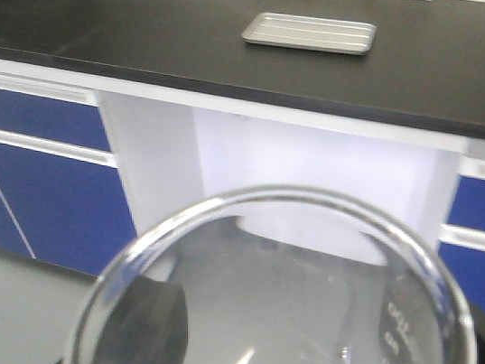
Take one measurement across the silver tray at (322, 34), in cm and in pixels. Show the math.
True size ≈ 24.8 cm
Opposite edges: (247, 26), (372, 40)
Apparent size = √((372 - 247)² + (40 - 26)²) = 126 px
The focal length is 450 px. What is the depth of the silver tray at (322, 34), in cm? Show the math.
Distance = focal length × true size / apparent size = 450 × 24.8 / 126 = 88.6 cm
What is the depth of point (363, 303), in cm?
10.9
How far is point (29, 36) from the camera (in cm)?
86.7
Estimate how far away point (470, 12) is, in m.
0.995
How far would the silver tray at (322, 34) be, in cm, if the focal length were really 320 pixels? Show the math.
Distance = focal length × true size / apparent size = 320 × 24.8 / 126 = 63.0 cm
